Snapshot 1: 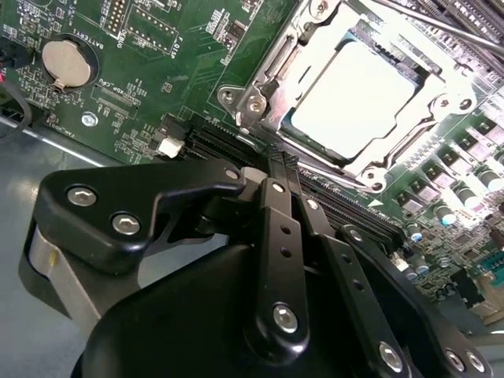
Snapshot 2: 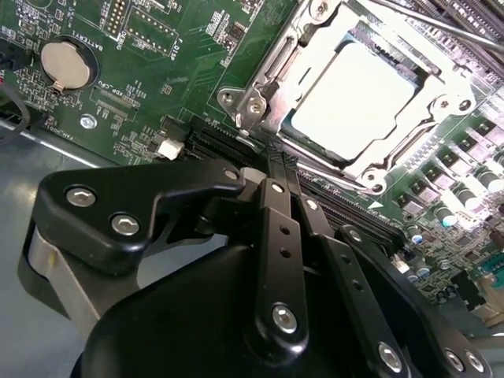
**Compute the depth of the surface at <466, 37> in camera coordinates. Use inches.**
4.9

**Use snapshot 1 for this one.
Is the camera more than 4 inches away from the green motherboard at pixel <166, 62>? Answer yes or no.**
Yes.

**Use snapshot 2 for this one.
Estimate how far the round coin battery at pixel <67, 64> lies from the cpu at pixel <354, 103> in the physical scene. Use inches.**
4.9

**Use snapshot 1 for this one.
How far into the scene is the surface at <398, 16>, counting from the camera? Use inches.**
4.7

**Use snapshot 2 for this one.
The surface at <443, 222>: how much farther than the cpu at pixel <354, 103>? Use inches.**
1.5

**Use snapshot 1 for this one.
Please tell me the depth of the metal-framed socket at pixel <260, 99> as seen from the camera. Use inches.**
5.4

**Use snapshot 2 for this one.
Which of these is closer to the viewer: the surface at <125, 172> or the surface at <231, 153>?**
surface at <125, 172>

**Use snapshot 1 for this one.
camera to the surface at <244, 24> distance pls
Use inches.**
5.0

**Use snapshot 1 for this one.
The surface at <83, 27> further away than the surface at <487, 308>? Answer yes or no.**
No.

